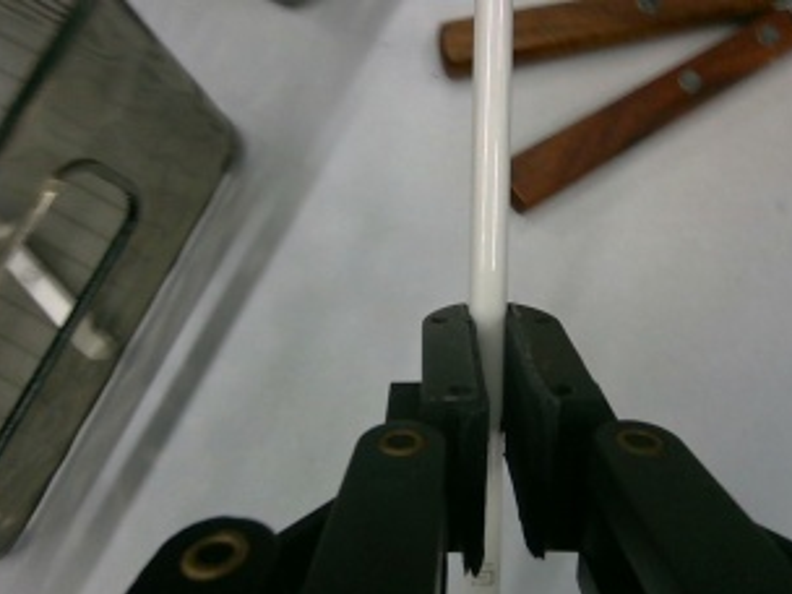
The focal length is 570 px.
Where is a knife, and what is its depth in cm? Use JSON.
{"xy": [569, 155], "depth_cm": 16.2}
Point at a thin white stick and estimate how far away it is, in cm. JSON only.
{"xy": [483, 240], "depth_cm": 8.8}
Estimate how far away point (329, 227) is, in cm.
17.3
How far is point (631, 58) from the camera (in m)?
0.174
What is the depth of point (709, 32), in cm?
17.2
